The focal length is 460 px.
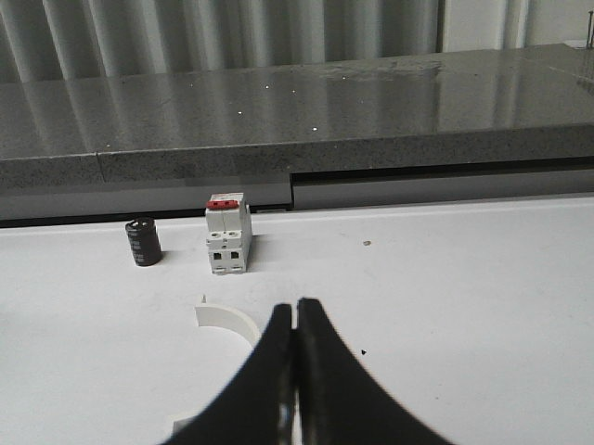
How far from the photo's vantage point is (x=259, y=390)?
0.07 m

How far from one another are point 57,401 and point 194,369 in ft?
0.33

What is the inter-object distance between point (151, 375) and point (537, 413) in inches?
10.86

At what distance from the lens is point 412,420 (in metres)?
0.07

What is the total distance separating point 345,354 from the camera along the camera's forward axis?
86mm

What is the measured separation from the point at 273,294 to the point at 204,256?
0.366 feet

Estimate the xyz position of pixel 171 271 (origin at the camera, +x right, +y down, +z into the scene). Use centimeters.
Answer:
(-13.1, 6.4, 49.0)

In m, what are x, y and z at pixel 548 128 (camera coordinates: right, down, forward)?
(0.288, -0.094, 0.520)

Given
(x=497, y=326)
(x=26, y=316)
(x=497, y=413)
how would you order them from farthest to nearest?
(x=26, y=316) → (x=497, y=326) → (x=497, y=413)

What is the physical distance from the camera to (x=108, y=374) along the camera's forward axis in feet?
1.19

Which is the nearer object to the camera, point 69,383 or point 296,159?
point 69,383

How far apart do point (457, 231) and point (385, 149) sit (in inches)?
4.88

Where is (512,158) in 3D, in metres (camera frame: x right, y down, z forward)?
(0.255, -0.063, 0.538)

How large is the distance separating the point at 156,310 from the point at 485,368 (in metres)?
0.29

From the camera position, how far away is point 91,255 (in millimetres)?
539

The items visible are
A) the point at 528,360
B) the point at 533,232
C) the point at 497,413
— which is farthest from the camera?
the point at 533,232

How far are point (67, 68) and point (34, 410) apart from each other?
2.972ft

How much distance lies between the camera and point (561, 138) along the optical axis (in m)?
0.52

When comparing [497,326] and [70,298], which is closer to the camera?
[497,326]

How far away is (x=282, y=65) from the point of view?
1.04 m

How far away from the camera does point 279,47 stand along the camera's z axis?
3.373 feet

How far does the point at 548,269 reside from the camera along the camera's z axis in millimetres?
443

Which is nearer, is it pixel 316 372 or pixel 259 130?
pixel 316 372
